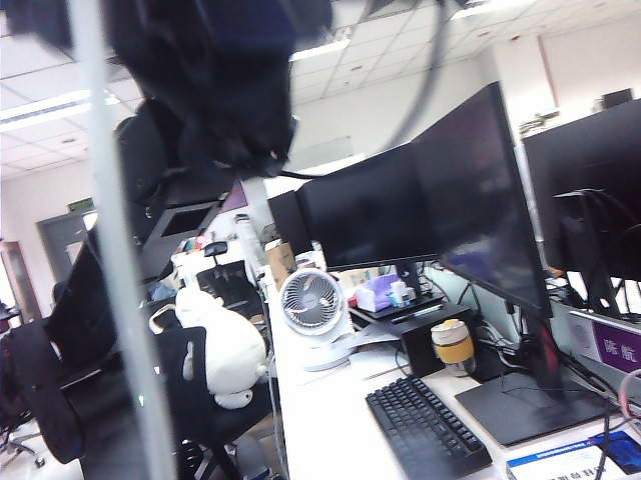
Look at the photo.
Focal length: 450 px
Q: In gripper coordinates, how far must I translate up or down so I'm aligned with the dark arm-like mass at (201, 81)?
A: Go 4.7 centimeters up.
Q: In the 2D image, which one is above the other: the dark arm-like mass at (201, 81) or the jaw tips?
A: The dark arm-like mass at (201, 81) appears above the jaw tips in the 2D image.
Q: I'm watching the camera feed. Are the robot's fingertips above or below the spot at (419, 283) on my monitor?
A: In the image, the robot's fingertips are below the spot at (419, 283).
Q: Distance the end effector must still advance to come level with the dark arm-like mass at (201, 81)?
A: Close to 9.2 centimeters.
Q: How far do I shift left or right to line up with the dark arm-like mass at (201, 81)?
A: Approximately 3.4 centimeters to the left.
